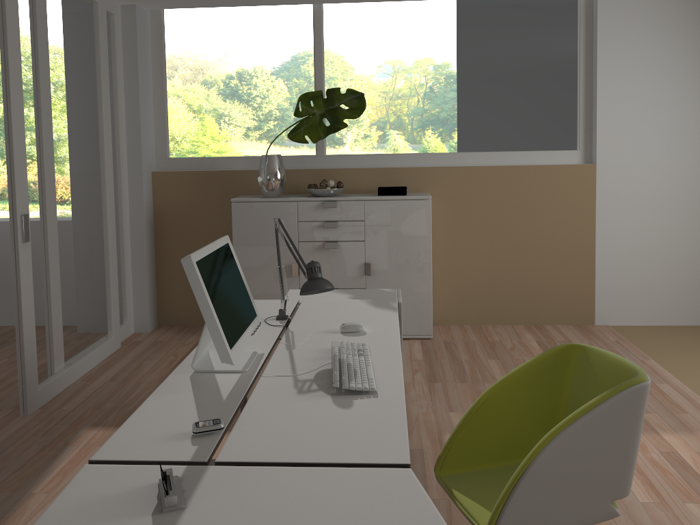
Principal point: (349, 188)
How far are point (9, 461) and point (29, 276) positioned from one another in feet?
3.20

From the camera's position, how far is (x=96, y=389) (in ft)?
12.2

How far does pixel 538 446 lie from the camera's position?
1592mm

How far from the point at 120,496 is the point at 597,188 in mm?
4315

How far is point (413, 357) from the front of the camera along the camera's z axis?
4.20 meters

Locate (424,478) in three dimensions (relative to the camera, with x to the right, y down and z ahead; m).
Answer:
(0.33, 1.28, 2.65)

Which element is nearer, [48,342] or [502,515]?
[502,515]

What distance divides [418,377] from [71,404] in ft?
6.83

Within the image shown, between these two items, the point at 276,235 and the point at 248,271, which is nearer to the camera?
the point at 276,235

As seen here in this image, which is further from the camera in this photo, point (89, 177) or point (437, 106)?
point (437, 106)

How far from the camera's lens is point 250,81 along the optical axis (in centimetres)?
501

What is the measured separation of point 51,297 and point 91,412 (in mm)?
745

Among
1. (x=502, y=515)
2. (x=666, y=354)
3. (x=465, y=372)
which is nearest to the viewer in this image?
(x=502, y=515)

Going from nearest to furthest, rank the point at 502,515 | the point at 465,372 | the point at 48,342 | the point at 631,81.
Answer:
the point at 502,515
the point at 48,342
the point at 465,372
the point at 631,81

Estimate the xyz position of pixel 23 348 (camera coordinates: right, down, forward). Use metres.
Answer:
(-1.81, 0.89, 3.33)

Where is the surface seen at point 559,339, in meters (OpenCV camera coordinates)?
(1.58, 1.14, 4.53)

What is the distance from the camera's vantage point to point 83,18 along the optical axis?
4084 millimetres

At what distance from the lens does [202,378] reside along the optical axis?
2.03 metres

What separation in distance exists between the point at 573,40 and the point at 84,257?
13.2 ft

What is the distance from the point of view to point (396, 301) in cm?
301

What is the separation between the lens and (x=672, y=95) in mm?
4718

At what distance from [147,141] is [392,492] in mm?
4138

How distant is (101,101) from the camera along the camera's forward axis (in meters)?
4.31
